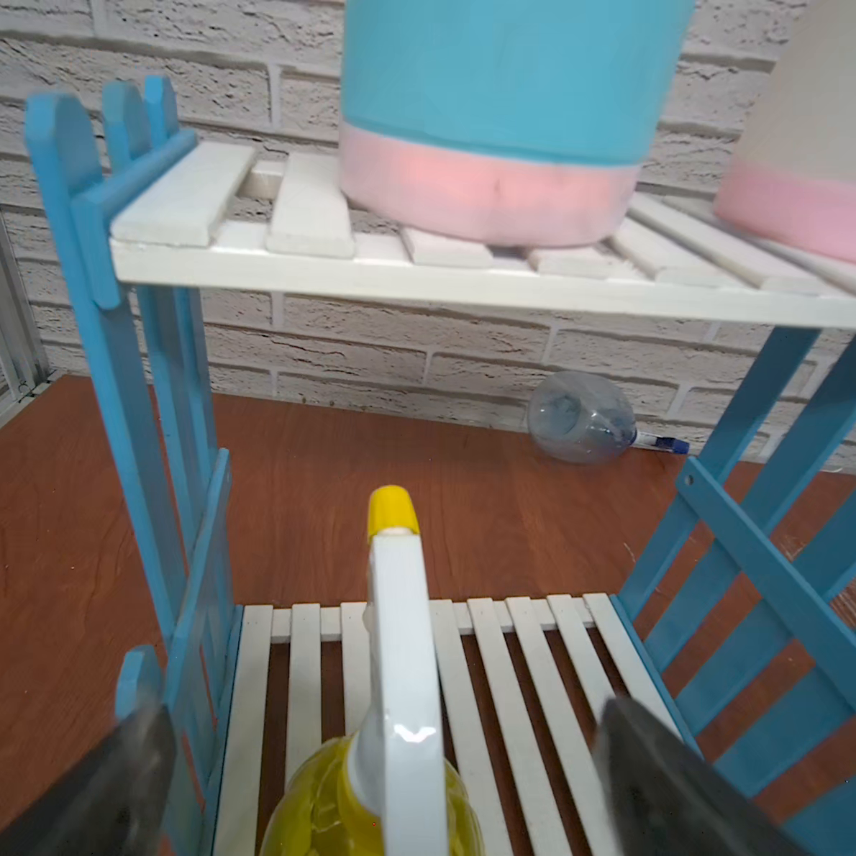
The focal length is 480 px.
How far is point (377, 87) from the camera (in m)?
0.108
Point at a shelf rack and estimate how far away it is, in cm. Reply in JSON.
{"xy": [144, 231], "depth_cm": 10.1}
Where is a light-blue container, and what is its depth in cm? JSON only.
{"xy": [504, 100], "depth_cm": 9.8}
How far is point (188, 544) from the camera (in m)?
0.205
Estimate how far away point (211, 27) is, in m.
0.414
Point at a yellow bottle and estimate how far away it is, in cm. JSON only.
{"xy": [403, 819], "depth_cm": 10.1}
